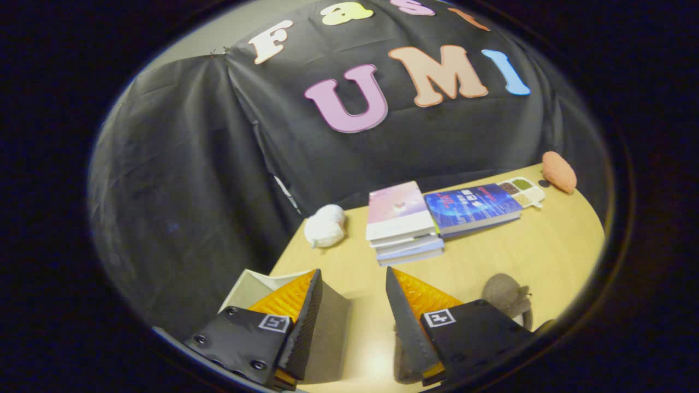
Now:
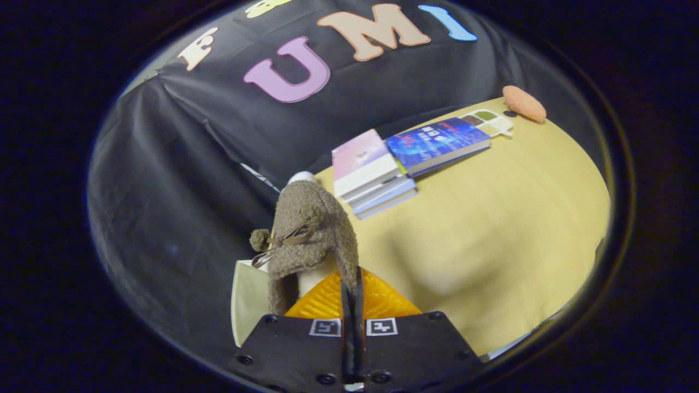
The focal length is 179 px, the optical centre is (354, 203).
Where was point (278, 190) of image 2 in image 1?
[302, 214]
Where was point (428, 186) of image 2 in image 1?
[454, 248]
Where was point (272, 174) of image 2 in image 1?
[300, 197]
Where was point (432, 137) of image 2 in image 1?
[470, 202]
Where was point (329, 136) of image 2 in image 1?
[369, 176]
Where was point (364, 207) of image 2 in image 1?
[389, 256]
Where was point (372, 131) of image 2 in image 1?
[414, 183]
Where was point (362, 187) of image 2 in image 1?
[393, 237]
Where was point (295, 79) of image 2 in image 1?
[353, 109]
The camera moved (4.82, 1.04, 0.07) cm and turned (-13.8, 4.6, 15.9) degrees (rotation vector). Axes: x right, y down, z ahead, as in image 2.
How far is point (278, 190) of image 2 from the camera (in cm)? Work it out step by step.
Same point in image 1: (302, 214)
Lens distortion: small
With the camera's turn undone = (302, 214) rotated by (13.8, -4.6, -15.9) degrees = (285, 187)
Parallax in x = 285 - 278 = 7 px, too small to triangulate
Estimated depth: about 88.9 cm
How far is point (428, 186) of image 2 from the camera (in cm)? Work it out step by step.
Same point in image 1: (454, 248)
Lens distortion: too large to triangulate
Estimated depth: about 41.8 cm
